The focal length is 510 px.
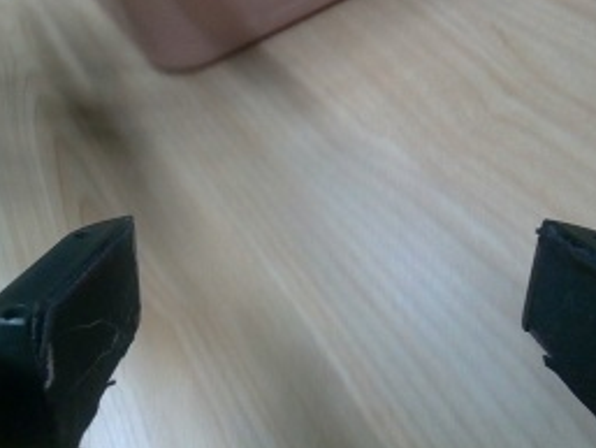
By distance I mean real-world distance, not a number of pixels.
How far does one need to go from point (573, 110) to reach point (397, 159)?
84 millimetres

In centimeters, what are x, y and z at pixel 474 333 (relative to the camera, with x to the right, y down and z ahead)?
(6.0, 3.7, 17.3)

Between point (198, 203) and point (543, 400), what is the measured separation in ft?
0.488

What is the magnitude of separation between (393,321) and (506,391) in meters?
0.042

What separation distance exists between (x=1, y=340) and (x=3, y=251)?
176mm

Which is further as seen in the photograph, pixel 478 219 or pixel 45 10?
pixel 45 10

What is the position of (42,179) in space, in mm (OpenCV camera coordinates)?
(-121, -21, 236)

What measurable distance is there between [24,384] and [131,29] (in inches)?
9.36

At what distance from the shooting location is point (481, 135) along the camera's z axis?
226 millimetres

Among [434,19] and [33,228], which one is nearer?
[33,228]

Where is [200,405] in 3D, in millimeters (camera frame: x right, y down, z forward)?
(-33, 61, 167)

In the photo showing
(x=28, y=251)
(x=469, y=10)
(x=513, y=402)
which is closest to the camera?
(x=513, y=402)

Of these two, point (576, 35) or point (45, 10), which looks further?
point (45, 10)

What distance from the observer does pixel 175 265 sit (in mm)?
201

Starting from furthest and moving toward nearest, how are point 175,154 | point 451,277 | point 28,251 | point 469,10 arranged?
point 469,10, point 175,154, point 28,251, point 451,277

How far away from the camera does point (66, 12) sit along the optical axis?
1.050 feet

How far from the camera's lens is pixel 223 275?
0.196m

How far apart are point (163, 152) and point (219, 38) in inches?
2.81

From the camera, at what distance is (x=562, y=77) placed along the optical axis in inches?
9.52

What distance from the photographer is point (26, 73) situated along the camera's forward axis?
287 mm

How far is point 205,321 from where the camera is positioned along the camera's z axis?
0.608ft

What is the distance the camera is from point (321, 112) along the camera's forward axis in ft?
0.802

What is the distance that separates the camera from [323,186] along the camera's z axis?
0.713 ft
